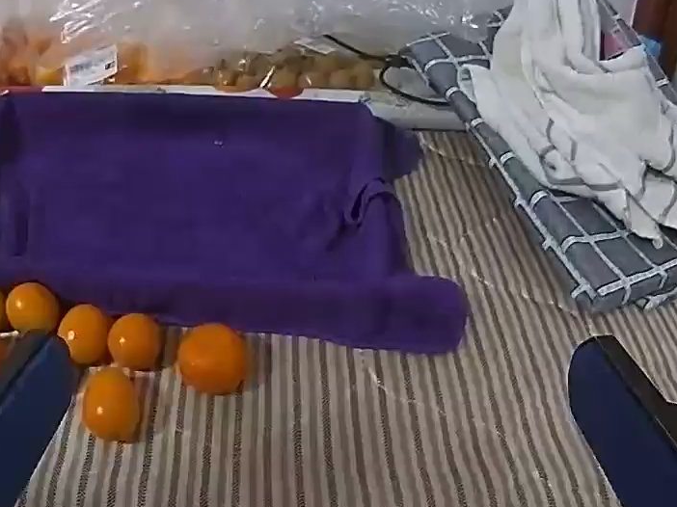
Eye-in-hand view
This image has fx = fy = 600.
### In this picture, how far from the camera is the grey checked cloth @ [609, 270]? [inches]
14.1 in

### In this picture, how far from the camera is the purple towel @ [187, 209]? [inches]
16.8 in

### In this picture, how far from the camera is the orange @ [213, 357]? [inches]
11.9 in

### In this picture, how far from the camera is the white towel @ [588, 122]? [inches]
16.0 in

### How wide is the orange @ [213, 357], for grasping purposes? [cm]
3.7 cm

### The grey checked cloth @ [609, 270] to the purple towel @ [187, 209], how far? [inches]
11.8 in

